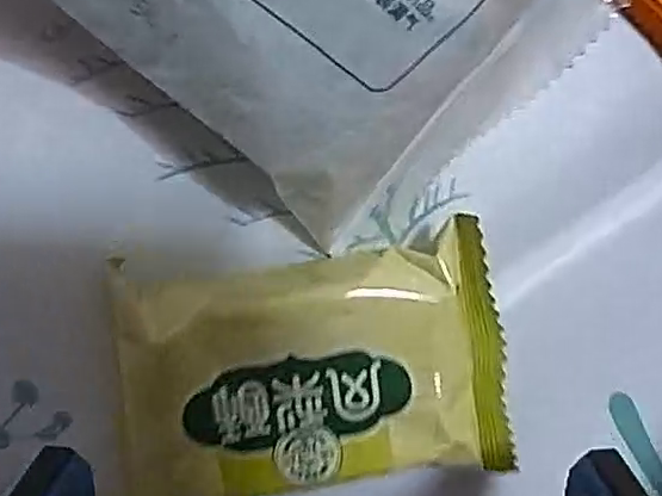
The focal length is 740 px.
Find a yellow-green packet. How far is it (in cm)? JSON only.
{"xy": [369, 361], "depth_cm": 12.9}
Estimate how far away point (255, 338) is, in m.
0.124
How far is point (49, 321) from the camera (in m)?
0.130
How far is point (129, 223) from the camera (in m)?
0.129
